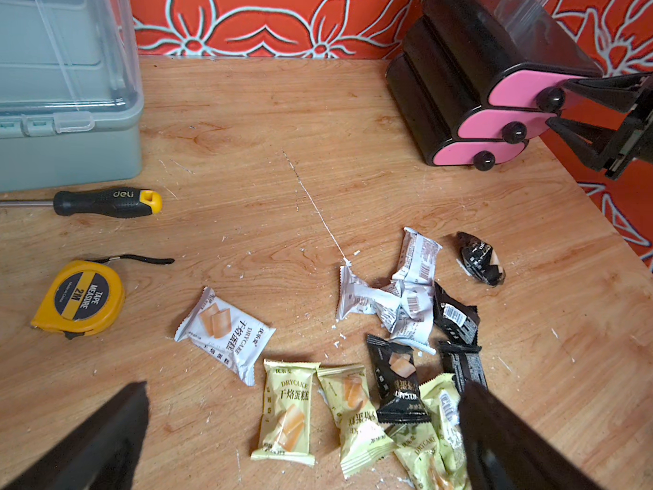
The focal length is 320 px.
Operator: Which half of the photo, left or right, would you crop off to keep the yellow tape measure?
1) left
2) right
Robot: 2) right
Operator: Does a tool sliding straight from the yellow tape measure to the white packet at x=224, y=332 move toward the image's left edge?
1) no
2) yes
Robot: 1) no
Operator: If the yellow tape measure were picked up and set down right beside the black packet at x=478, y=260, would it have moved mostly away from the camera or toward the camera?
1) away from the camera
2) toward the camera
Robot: 1) away from the camera
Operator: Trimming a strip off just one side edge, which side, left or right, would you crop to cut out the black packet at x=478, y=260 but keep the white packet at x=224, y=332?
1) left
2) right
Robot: 2) right
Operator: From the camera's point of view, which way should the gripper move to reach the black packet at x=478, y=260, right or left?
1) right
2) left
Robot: 1) right
